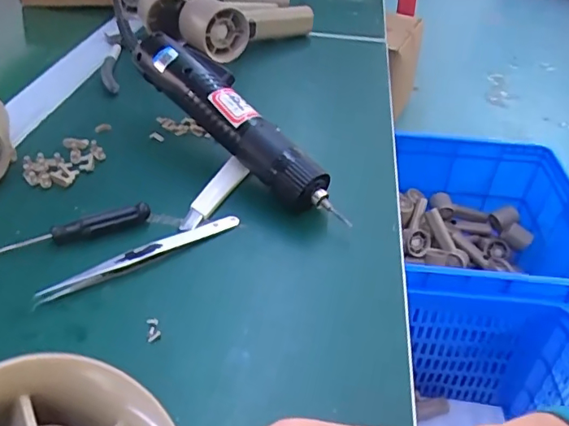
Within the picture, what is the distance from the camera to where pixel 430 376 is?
1009mm

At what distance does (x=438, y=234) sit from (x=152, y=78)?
2.924 feet

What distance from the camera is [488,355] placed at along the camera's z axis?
0.960 meters

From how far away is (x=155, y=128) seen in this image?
1.447 feet

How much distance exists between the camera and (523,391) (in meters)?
1.030

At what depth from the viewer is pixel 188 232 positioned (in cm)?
33.8

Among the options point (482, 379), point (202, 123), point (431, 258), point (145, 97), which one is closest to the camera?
point (202, 123)

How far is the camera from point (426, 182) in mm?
1284

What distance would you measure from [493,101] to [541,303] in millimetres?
1717

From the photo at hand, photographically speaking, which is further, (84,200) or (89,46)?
(89,46)

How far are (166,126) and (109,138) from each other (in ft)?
0.156

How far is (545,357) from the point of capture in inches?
36.87

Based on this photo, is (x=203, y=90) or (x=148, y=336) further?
(x=203, y=90)

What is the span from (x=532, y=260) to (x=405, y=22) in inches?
50.43

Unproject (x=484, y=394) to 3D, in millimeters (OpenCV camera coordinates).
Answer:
(394, 357, 1028)

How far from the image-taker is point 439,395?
3.414ft

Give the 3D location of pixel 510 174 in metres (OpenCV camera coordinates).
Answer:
(0.547, -0.093, 1.262)

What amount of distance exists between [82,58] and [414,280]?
24.37 inches

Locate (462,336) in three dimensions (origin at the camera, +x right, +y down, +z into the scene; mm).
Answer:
(318, 221, 936)

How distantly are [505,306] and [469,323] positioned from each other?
0.072 m

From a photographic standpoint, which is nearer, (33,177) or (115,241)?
(115,241)

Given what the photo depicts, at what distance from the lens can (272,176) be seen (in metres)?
0.360

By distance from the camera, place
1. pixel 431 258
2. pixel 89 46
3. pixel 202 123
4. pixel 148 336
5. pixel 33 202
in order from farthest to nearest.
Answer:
pixel 431 258
pixel 89 46
pixel 202 123
pixel 33 202
pixel 148 336
